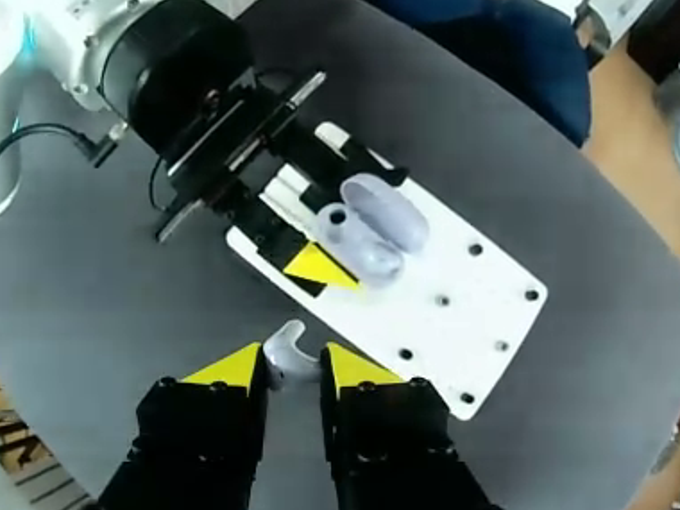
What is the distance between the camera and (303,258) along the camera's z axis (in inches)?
7.37

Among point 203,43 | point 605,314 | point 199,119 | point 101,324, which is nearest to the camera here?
point 203,43

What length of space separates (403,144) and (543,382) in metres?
0.299

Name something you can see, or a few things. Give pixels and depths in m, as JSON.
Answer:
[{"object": "open case", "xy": [364, 226], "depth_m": 0.179}]

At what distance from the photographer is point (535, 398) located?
13.74 inches

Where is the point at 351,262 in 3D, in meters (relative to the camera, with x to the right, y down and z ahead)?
(0.005, 0.003, 0.179)

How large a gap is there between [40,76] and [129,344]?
0.398m

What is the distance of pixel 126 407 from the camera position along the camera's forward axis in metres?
0.322

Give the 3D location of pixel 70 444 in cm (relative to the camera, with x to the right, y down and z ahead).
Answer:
(-29.2, 22.7, 30.8)

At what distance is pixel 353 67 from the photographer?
392mm

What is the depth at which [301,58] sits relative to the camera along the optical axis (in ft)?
1.280

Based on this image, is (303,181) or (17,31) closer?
(17,31)

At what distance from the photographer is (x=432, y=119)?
1.273ft

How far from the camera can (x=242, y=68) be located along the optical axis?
16.4cm

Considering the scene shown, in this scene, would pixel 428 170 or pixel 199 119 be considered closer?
pixel 199 119

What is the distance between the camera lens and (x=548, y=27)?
0.689 metres

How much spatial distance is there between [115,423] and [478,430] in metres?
0.370

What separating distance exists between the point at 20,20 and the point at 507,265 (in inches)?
18.45
